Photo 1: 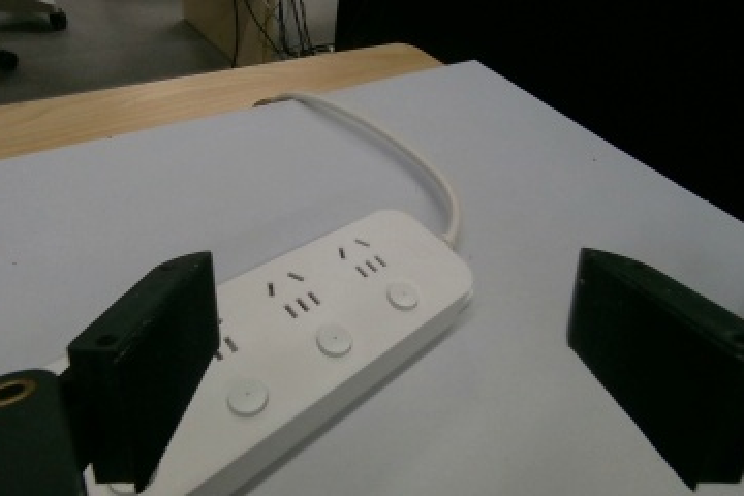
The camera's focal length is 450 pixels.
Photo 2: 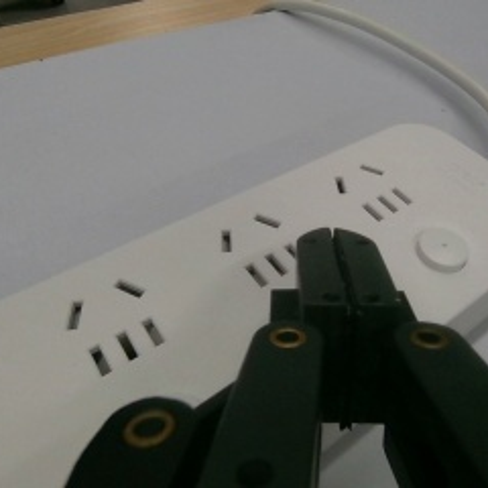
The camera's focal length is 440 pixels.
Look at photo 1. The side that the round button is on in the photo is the left.
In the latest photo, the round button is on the right.
